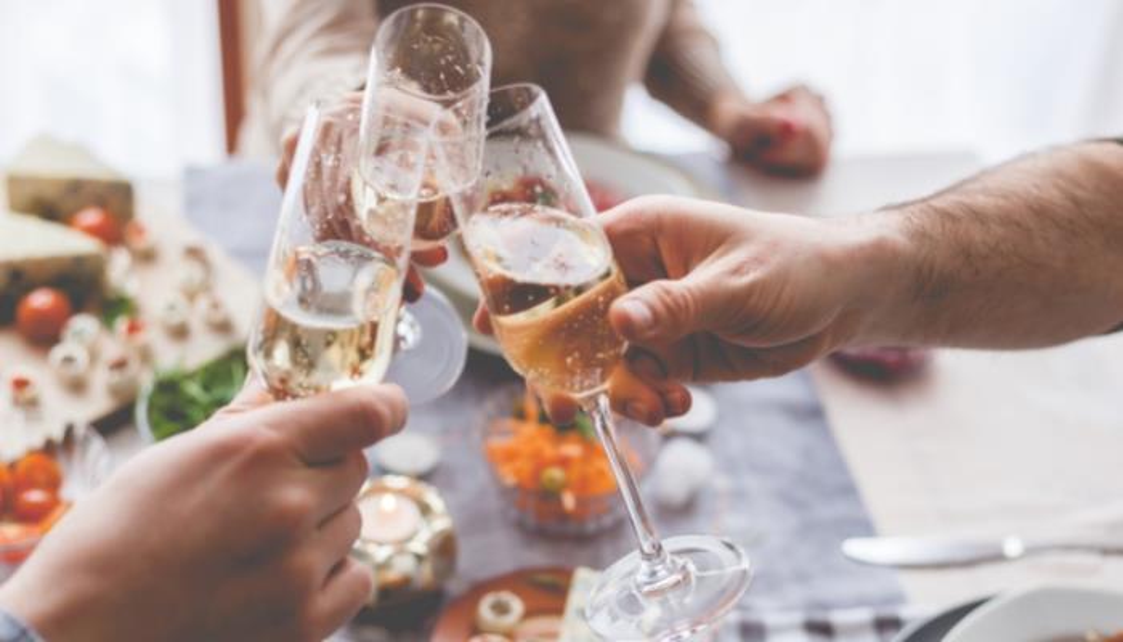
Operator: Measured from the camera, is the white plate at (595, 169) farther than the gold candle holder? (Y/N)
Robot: Y
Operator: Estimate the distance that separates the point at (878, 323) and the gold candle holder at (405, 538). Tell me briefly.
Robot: 0.320 m or so.
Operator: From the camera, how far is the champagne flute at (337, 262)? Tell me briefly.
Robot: Close to 0.927 m.
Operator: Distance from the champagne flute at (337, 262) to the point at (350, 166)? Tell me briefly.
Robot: About 0.068 m apart.
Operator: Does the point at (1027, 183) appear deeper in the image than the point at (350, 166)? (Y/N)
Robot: Y
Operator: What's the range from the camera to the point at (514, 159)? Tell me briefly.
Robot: Estimated at 0.987 m.
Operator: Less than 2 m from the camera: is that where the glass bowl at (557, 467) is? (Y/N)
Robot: Y
